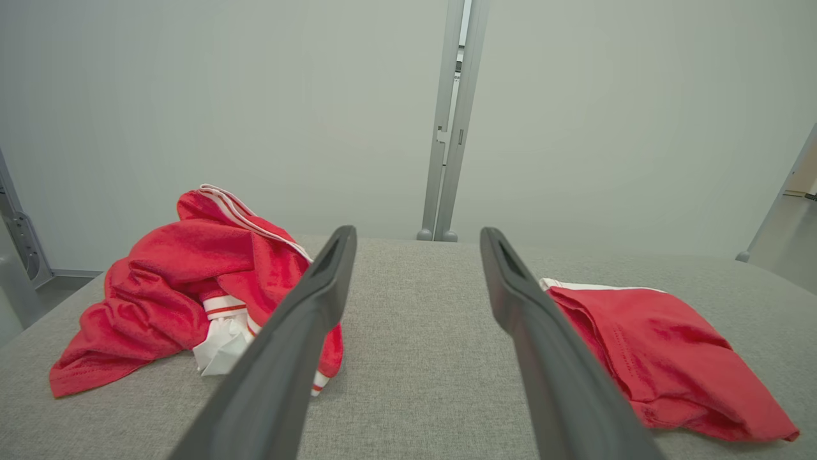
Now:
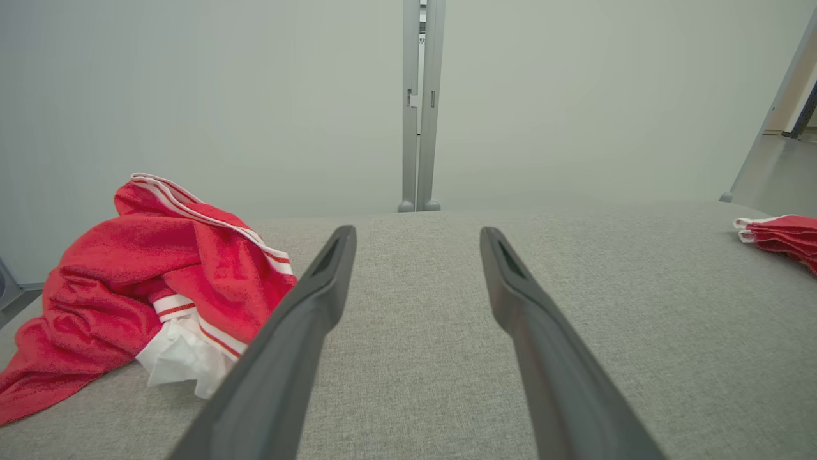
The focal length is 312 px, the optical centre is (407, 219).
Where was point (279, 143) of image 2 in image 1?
[313, 163]
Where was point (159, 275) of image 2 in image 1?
[214, 276]
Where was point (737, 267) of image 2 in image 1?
[746, 326]
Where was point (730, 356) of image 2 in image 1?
hidden
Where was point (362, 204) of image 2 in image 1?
[383, 227]
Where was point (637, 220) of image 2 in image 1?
[651, 271]
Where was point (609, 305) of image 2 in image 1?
hidden
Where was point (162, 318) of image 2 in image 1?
[210, 316]
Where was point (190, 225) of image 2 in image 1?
[248, 235]
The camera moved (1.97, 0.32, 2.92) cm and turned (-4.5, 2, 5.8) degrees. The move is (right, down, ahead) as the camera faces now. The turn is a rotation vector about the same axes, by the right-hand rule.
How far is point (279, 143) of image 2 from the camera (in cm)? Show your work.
In image 1: (313, 163)
Lens distortion: small
Without the rotation = (313, 163) rotated by (4.5, -2, -5.8) degrees = (293, 147)
Disparity in x = 293 - 279 = 14 px
Pixels from centre = 293 - 407 = -114 px
Depth = (focal length · move right - pixels from centre · move ahead) / disparity = (312 · 1.97 - (-114) · 2.92) / 14 = (614.64 - (-332.88)) / 14 = 947.52 / 14 = 67.7 cm
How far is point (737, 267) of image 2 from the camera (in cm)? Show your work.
In image 1: (746, 326)
Lens distortion: too large to triangulate
Depth by eye ≈ 34.4 cm
